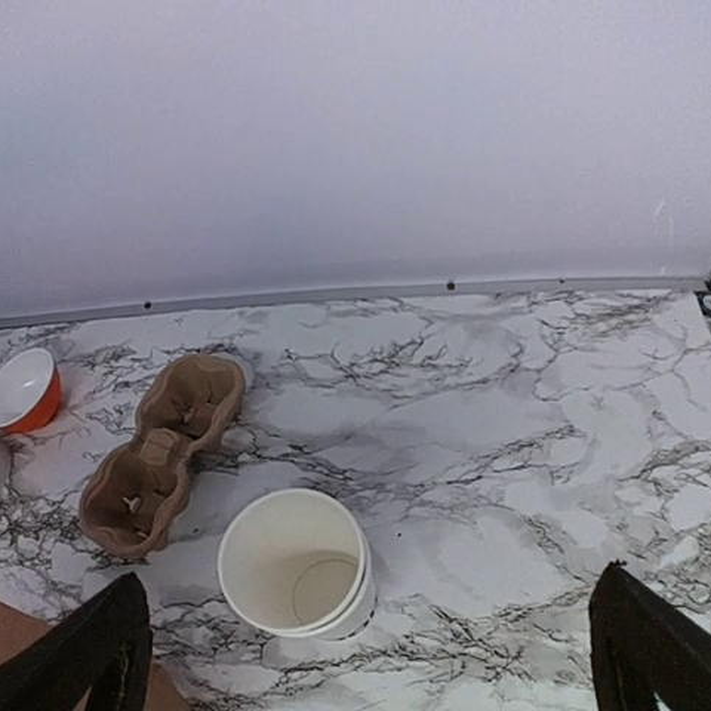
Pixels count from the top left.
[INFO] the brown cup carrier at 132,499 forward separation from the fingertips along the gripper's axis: 28cm
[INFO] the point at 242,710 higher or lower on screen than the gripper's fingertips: Lower
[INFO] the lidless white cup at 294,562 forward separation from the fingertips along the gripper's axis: 19cm
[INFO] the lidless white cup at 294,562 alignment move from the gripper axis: Left 5cm / down 20cm
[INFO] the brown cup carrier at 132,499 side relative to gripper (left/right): Left
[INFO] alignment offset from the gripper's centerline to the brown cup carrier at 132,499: Left 22cm / down 24cm
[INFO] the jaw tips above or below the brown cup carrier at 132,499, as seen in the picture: Below
